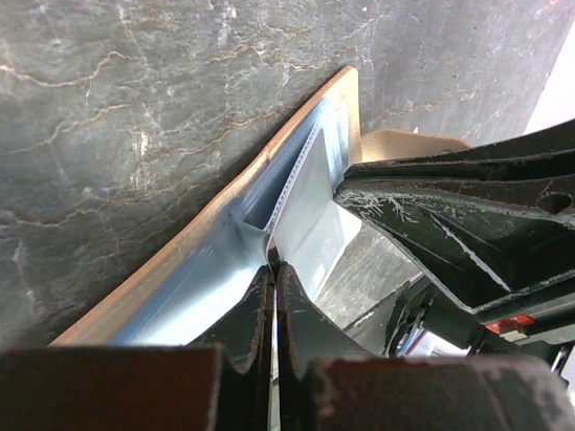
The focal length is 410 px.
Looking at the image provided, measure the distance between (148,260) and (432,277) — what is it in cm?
12.1

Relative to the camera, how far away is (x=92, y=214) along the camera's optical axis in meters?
0.10

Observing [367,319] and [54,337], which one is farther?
[367,319]

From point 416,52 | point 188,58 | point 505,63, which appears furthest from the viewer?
point 505,63

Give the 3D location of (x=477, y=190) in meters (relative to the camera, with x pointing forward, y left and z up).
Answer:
(0.151, -0.069, 0.009)

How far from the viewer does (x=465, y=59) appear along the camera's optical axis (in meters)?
0.28

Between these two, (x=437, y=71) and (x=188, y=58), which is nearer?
(x=188, y=58)

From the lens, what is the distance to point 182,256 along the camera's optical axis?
131 mm

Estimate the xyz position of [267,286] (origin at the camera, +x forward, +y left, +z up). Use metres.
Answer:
(0.121, 0.006, -0.021)

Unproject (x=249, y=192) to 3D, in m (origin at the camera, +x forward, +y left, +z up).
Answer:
(0.145, 0.013, 0.008)

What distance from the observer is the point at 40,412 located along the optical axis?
1.21 inches

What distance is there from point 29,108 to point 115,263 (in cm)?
4.8

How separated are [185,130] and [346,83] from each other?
0.08 meters

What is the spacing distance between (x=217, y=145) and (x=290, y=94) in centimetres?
3.6

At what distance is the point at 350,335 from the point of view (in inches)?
12.77

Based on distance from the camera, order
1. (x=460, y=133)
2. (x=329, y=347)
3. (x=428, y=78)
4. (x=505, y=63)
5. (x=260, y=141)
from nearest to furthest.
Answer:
(x=329, y=347), (x=260, y=141), (x=428, y=78), (x=460, y=133), (x=505, y=63)

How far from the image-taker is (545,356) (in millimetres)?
385

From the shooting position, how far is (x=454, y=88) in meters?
0.28

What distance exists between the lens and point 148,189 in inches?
4.40

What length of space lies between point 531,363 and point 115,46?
0.09 m

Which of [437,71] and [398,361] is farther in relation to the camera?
[437,71]

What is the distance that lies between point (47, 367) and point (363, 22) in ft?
0.54

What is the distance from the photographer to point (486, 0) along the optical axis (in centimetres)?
26.1
